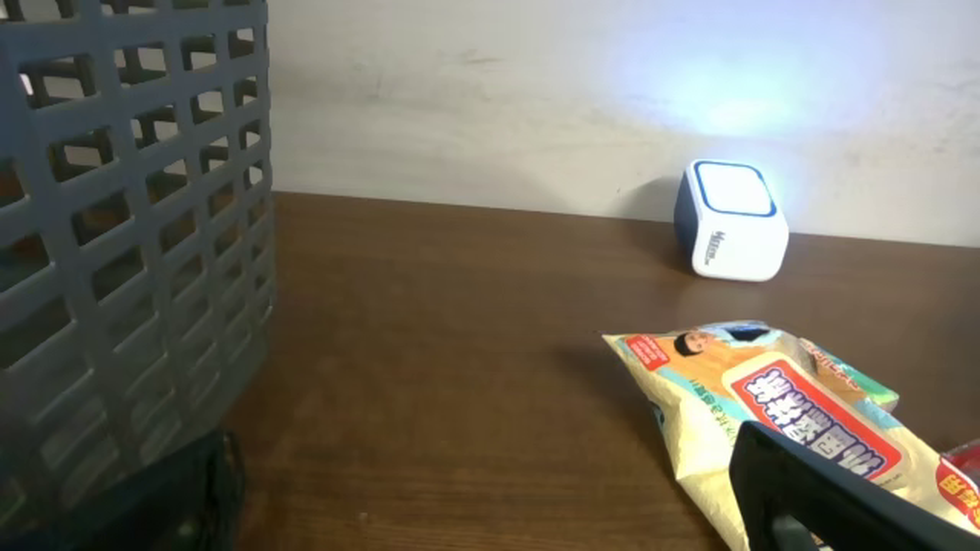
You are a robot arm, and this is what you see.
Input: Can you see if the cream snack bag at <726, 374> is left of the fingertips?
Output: nope
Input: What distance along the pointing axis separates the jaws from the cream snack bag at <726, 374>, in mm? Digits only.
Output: 181
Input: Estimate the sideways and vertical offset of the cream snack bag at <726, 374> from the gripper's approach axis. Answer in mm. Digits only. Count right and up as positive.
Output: 148, -119
